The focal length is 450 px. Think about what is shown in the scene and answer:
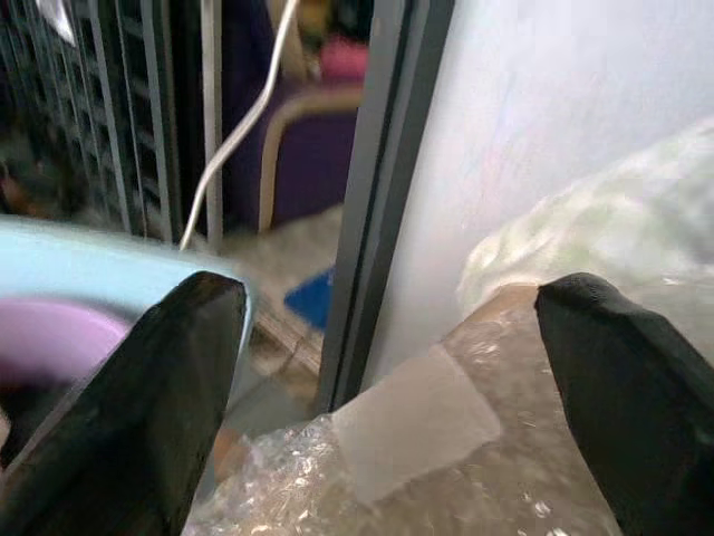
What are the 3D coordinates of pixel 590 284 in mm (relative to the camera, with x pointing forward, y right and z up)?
(92, 48, -4)

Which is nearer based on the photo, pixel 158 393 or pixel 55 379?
pixel 158 393

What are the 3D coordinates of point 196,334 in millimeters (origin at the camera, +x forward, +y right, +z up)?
(75, -26, -12)

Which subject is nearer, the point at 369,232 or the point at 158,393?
the point at 158,393

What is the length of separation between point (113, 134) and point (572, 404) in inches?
53.93

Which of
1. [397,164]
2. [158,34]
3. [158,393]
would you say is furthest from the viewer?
[158,34]

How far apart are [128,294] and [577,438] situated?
1.502ft

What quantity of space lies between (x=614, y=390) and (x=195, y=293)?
2.95 inches

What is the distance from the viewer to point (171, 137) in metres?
1.11

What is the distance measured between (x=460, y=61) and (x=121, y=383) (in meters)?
0.59

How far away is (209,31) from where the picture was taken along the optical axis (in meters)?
1.06

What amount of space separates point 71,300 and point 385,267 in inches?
17.37

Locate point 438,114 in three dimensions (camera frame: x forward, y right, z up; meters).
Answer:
(0.607, 0.112, 0.202)

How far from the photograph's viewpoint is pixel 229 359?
97 millimetres

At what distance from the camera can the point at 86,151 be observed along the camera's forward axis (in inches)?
56.15

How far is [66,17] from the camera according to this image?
1173mm

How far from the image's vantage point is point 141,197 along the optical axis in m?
1.32

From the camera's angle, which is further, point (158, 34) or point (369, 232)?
point (158, 34)

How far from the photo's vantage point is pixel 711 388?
0.202 feet

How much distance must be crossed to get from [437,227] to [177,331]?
24.57 inches

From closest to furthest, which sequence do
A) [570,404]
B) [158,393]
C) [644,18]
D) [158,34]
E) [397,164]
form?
[158,393] → [570,404] → [644,18] → [397,164] → [158,34]

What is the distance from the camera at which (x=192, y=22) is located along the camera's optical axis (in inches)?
41.54

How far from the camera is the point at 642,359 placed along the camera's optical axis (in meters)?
0.07
